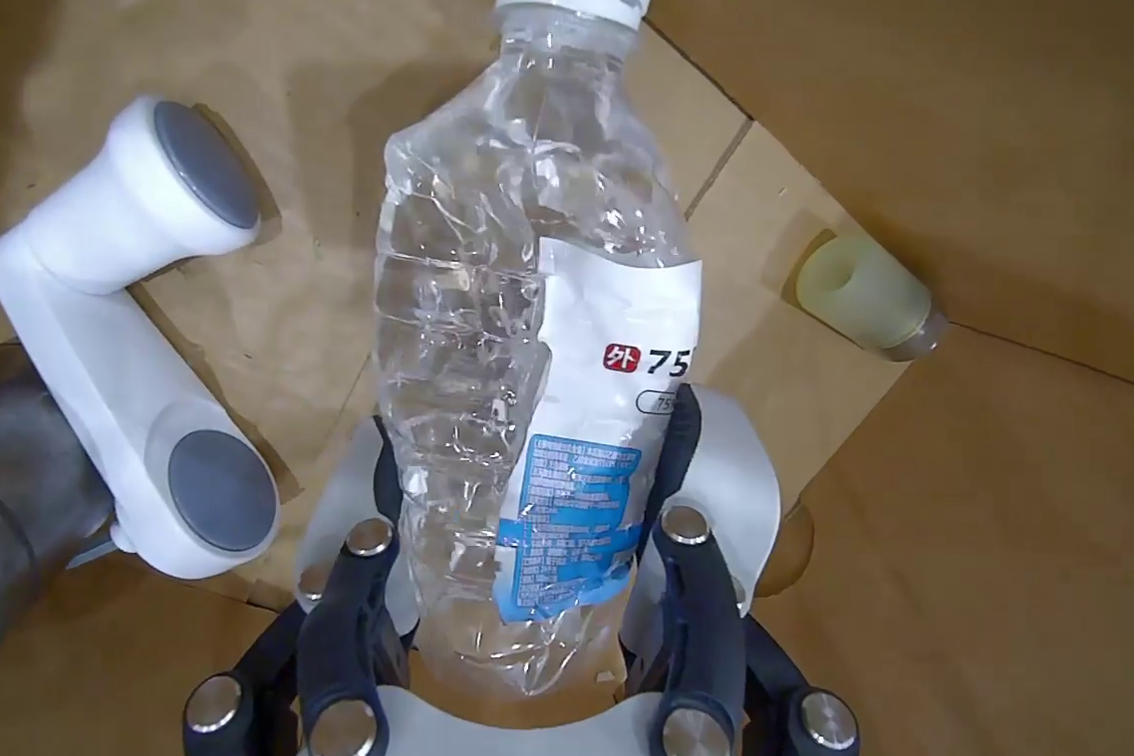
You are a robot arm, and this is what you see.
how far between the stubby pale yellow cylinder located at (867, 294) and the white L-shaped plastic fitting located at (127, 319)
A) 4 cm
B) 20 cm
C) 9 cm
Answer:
B) 20 cm
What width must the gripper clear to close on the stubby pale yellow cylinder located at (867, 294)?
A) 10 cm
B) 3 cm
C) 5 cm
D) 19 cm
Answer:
B) 3 cm
